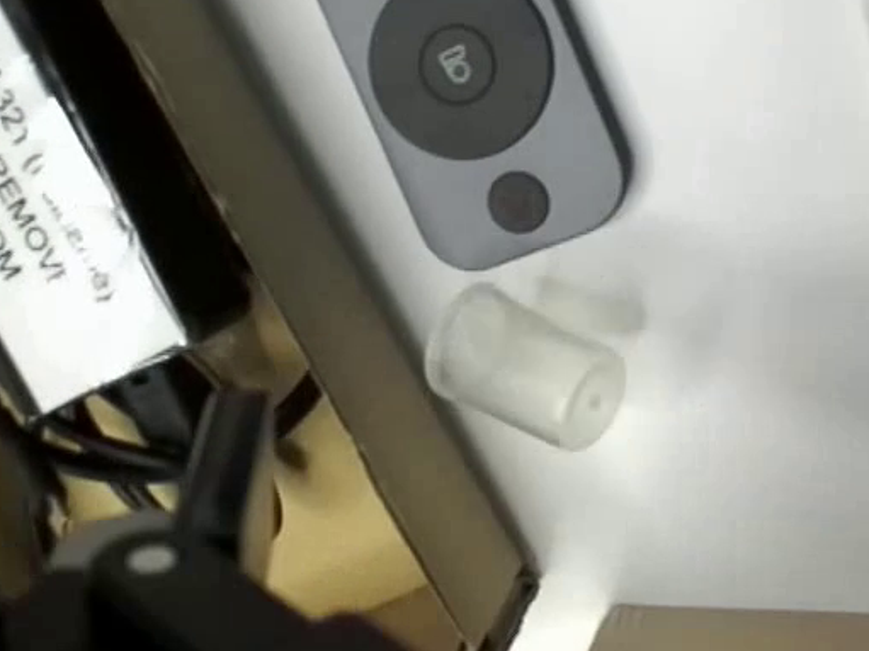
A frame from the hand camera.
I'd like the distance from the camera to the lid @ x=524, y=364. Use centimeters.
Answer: 27.1 centimeters
